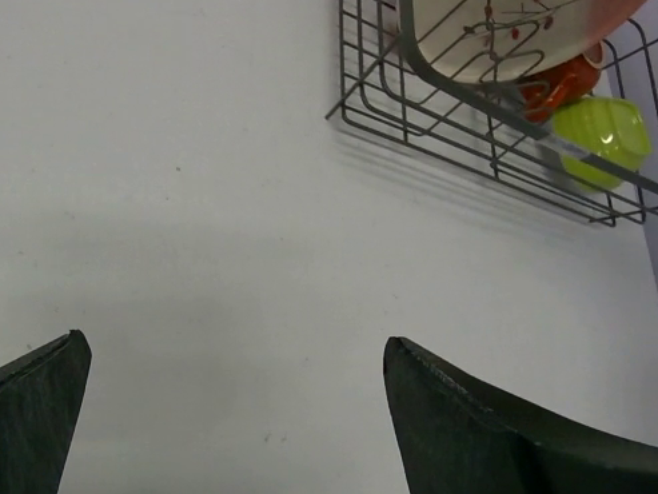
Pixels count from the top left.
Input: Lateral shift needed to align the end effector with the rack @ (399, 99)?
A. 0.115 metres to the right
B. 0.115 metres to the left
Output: A. 0.115 metres to the right
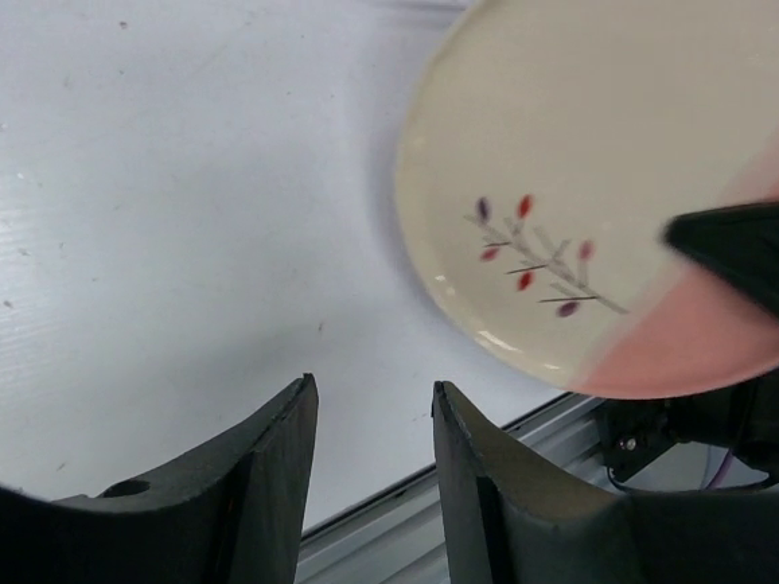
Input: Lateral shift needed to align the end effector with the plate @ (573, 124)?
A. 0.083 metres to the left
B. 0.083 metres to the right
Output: B. 0.083 metres to the right
